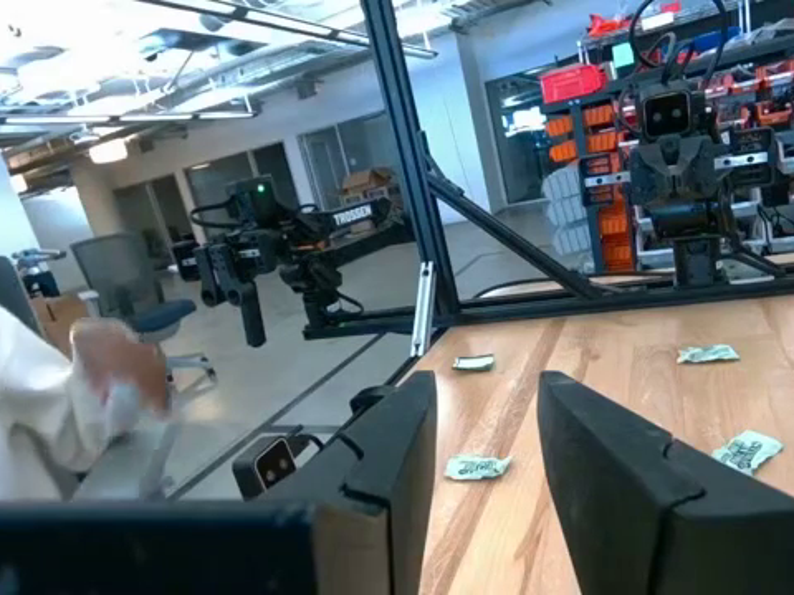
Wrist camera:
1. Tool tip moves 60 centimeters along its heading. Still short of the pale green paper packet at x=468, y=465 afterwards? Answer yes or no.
No.
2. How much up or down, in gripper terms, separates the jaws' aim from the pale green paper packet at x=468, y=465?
Estimate: 23.3 centimeters down.
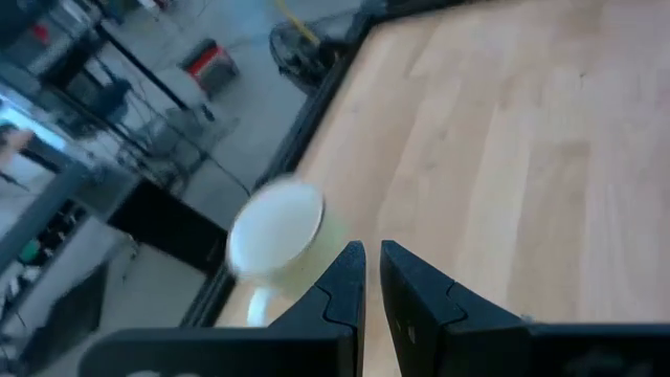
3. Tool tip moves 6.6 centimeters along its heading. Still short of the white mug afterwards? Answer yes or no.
Yes.
